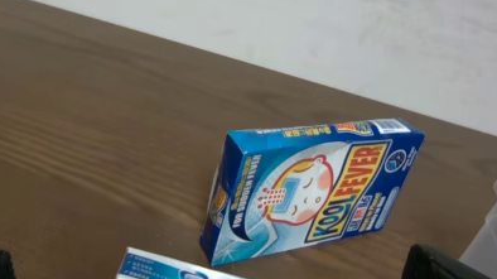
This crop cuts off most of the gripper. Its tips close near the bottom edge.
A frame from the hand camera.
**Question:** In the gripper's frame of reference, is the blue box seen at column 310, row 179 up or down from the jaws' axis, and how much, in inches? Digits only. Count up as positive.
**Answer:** -3.6

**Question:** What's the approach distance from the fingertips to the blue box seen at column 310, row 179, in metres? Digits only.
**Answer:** 0.175

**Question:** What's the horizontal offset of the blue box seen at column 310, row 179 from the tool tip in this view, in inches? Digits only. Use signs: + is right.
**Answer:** +3.2

